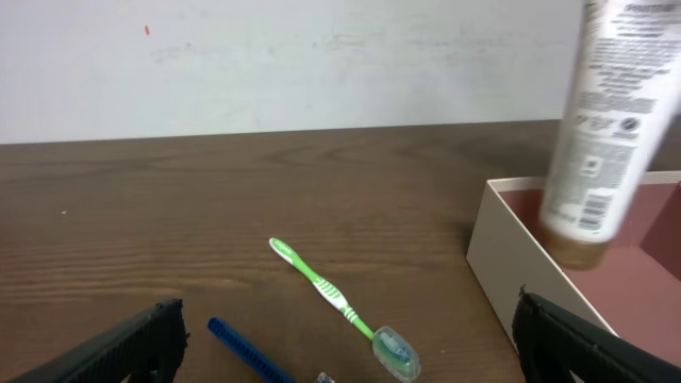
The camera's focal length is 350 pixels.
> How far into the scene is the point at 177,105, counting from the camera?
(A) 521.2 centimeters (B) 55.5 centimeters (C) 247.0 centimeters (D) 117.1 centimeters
B
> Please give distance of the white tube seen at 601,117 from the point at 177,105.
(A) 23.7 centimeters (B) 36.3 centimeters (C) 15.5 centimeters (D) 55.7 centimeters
D
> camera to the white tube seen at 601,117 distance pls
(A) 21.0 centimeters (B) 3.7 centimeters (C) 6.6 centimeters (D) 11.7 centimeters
A
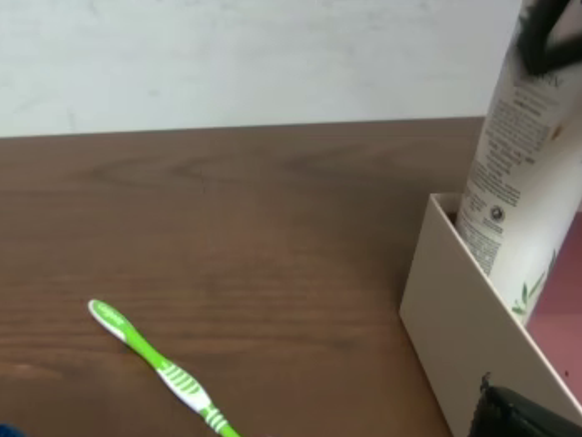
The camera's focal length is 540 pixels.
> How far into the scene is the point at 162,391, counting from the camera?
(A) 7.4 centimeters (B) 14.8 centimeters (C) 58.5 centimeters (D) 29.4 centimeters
D
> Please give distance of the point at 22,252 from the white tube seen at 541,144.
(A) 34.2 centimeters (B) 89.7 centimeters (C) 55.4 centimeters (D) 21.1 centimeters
A
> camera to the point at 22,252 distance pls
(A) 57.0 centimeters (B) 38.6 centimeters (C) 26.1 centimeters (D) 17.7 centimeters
B
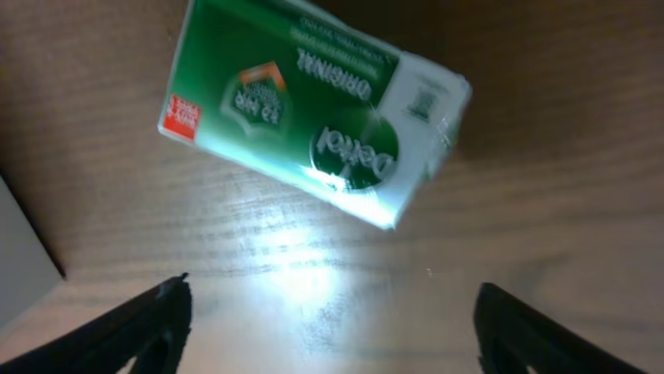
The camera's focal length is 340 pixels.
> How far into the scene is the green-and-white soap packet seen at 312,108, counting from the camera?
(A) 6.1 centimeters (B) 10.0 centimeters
B
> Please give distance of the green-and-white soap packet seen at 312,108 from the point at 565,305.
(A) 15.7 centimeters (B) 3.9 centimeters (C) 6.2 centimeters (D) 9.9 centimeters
A
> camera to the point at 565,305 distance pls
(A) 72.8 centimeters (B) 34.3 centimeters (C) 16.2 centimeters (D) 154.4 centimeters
C
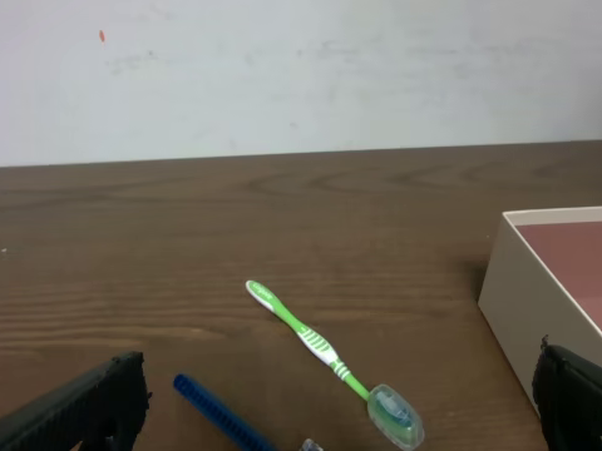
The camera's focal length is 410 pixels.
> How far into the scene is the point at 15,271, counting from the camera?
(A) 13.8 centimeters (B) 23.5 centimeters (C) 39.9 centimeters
C
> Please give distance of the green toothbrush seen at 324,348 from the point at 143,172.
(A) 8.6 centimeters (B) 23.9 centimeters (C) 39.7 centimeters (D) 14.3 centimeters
C
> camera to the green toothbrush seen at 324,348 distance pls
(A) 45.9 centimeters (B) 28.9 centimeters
B
